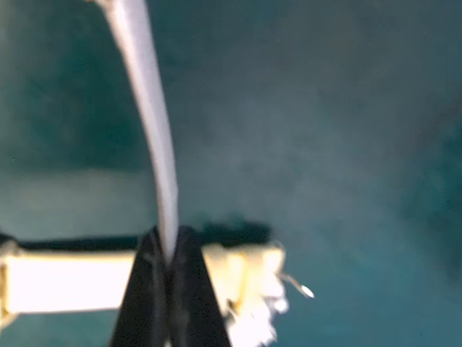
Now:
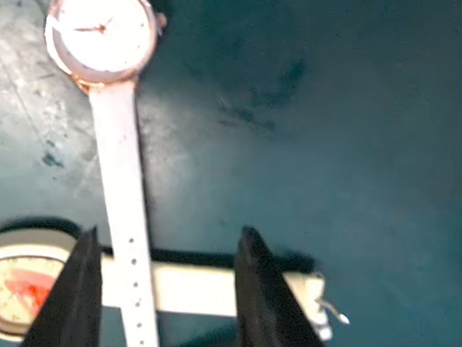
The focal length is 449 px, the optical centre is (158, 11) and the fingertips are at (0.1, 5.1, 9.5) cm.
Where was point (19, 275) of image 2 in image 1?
out of view
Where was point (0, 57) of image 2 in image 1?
out of view
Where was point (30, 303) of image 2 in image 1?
out of view
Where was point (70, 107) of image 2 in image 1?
out of view
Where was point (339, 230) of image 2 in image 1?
[299, 193]
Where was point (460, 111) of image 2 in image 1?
[431, 52]
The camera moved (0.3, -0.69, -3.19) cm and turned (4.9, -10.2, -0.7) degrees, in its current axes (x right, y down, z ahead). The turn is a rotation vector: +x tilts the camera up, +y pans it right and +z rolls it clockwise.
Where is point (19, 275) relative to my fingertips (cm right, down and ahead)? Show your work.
Match in image 1: out of view, so can't triangulate
Depth ≈ 14.1 cm
Right of the camera ≈ -4.4 cm
Down from the camera ≈ 7.8 cm
Offset = (right, down, depth) - fingertips = (-4.4, 7.8, 14.1) - (0.1, 5.1, 9.5) = (-4.5, 2.7, 4.6) cm
Between the fingers? no
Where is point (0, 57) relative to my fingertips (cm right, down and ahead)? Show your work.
Match in image 1: out of view, so can't triangulate
Depth ≈ 13.1 cm
Right of the camera = (x - centre x) * depth / focal length = (0 - 158) * 13.1 / 449 = -4.6 cm
Down from the camera = (y - centre y) * depth / focal length = (57 - 11) * 13.1 / 449 = 1.3 cm
Offset = (right, down, depth) - fingertips = (-4.6, 1.3, 13.1) - (0.1, 5.1, 9.5) = (-4.7, -3.8, 3.6) cm
Between the fingers? no
